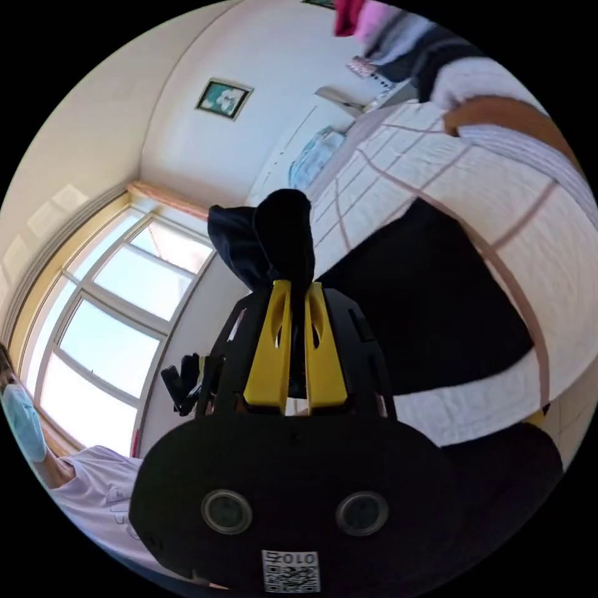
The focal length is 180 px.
The surface at (x=343, y=213) and the surface at (x=400, y=336) sit about 20 in from each other.
The range from the camera to the surface at (x=153, y=260) is 72 in.
The depth gap between the surface at (x=362, y=233) and the farther surface at (x=185, y=210) is 66 in.
From where the picture was taken, the surface at (x=400, y=336) is about 8 in away.
As for the surface at (x=294, y=184) and the surface at (x=356, y=223), the farther away is the surface at (x=294, y=184).
Measured from the camera, the surface at (x=343, y=213) is 23 in away.
The vector from the surface at (x=294, y=184) to the surface at (x=185, y=210) has a length of 64 in.
